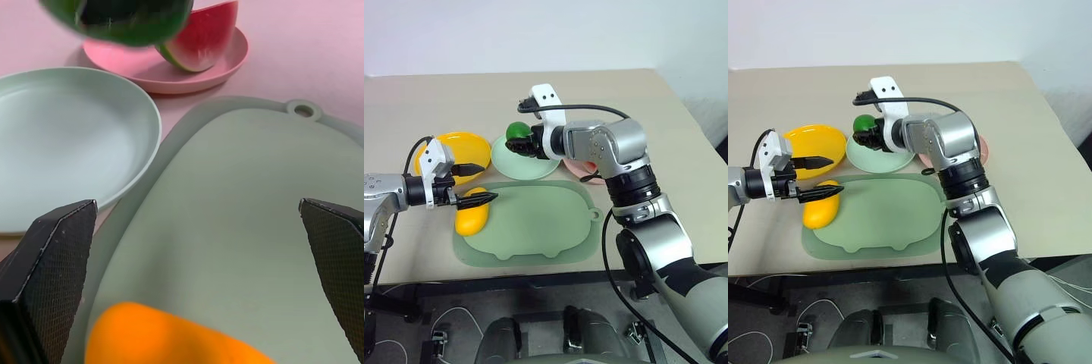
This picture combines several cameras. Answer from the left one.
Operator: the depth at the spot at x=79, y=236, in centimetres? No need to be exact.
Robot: It's 8cm away.
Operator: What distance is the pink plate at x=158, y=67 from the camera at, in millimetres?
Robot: 327mm.
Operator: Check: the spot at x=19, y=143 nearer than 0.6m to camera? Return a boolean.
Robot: true
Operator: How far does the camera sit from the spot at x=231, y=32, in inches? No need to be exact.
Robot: Somewhere near 12in.
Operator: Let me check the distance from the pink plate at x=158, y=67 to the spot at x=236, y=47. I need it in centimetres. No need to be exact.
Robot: They're about 9cm apart.
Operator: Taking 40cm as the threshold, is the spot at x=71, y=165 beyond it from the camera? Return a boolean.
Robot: false
